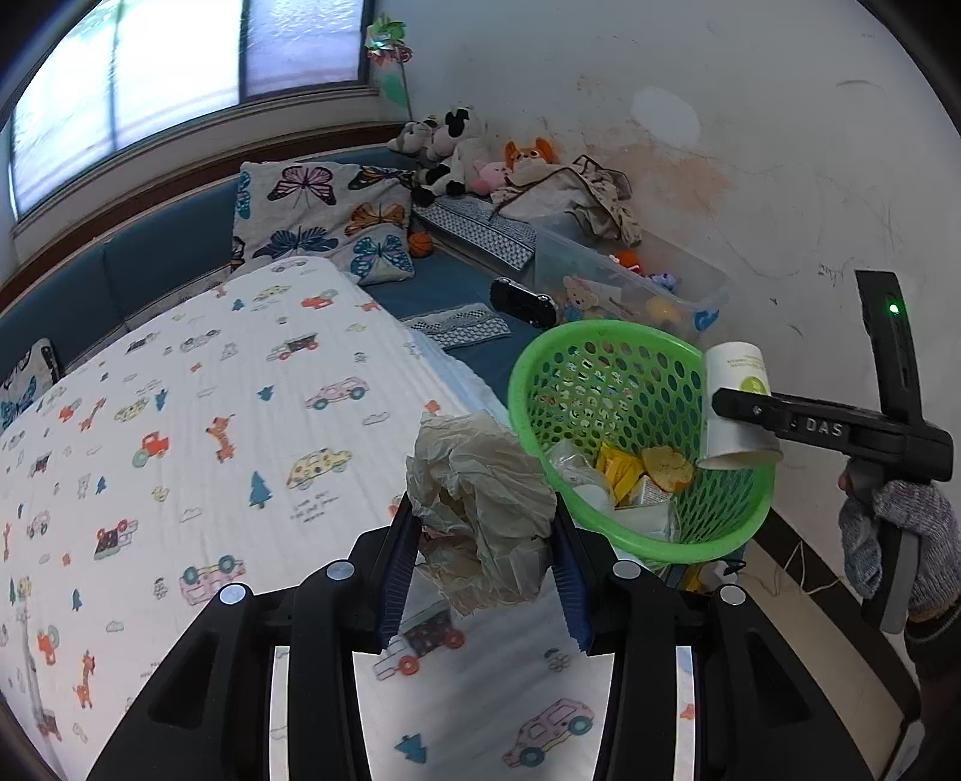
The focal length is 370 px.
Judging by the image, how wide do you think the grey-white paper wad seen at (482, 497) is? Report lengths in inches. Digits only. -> 1.5
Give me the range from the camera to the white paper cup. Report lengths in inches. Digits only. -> 8.3
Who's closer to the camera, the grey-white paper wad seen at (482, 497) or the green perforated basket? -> grey-white paper wad
